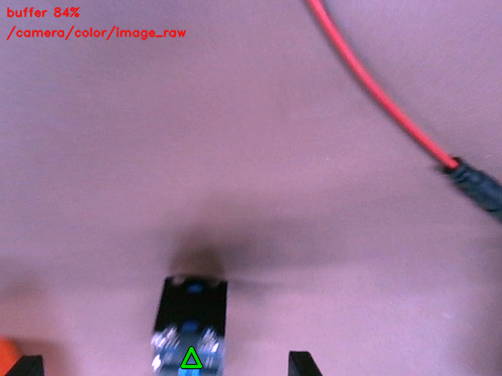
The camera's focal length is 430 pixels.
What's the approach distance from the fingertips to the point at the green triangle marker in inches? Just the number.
0.3
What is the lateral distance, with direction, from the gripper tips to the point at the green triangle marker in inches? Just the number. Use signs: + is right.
0.4
